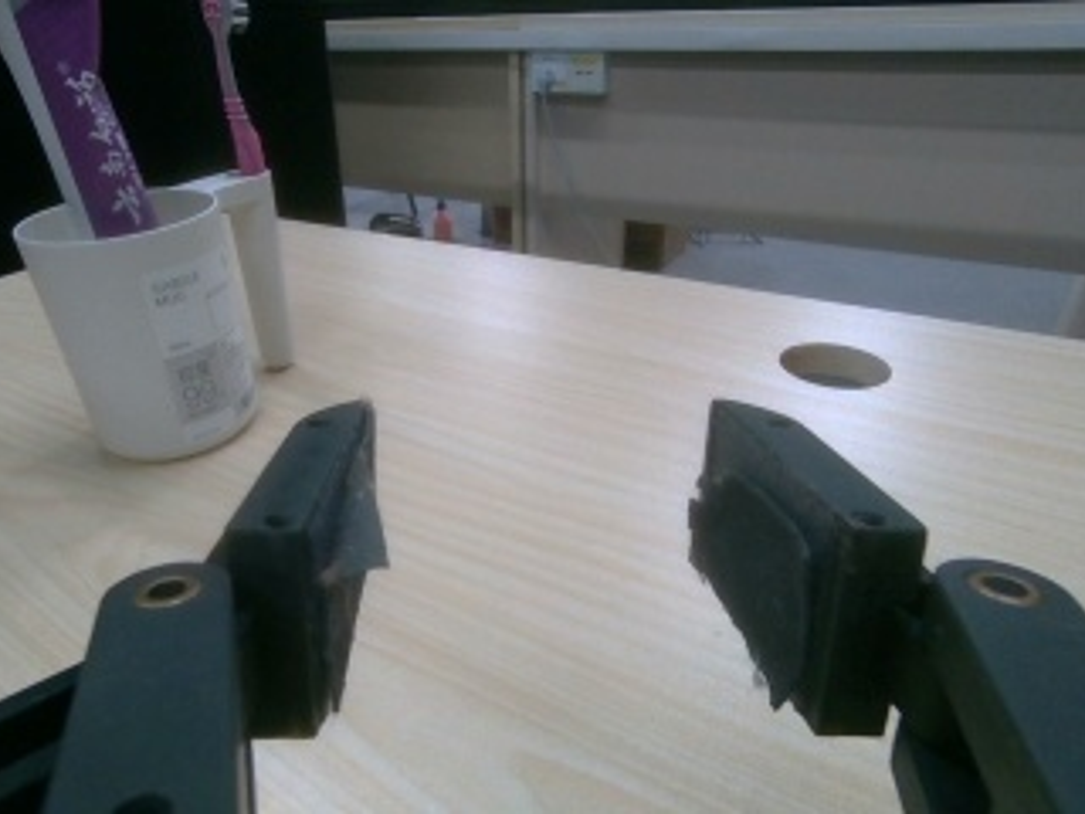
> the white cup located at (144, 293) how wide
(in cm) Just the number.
7.2
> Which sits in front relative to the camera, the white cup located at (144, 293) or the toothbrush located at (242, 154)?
white cup
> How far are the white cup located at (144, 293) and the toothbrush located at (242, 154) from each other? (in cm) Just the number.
9.9
